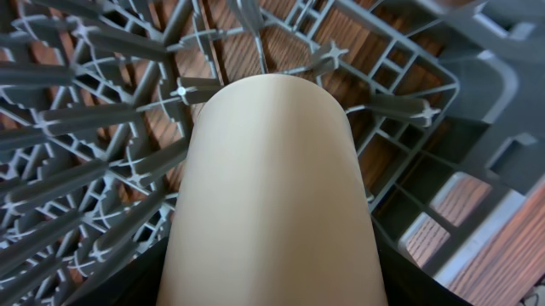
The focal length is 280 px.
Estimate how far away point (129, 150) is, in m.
0.21
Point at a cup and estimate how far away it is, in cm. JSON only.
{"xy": [272, 187], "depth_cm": 7.0}
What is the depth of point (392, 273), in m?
0.07
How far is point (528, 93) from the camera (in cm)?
15.3
